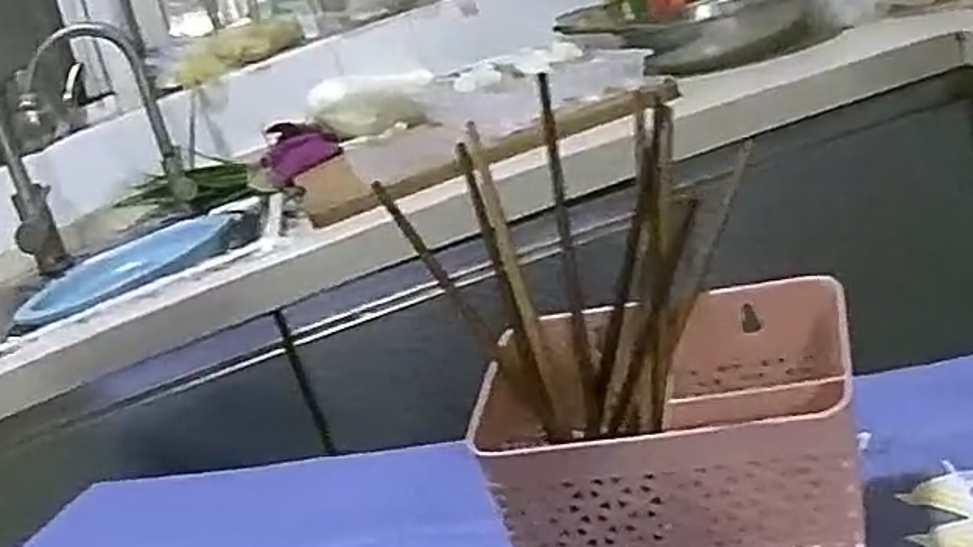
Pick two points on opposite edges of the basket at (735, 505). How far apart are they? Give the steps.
True size ≈ 15.8 cm
Edge pixels: (483, 472), (856, 439)
Apparent size = √((856 − 483)² + (472 − 439)²) = 374 px
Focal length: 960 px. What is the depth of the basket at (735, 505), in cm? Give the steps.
Distance = focal length × true size / apparent size = 960 × 15.8 / 374 = 40.6 cm
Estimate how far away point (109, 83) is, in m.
1.260
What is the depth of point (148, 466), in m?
0.821
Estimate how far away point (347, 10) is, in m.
1.291
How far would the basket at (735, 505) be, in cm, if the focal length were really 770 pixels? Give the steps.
Distance = focal length × true size / apparent size = 770 × 15.8 / 374 = 32.5 cm
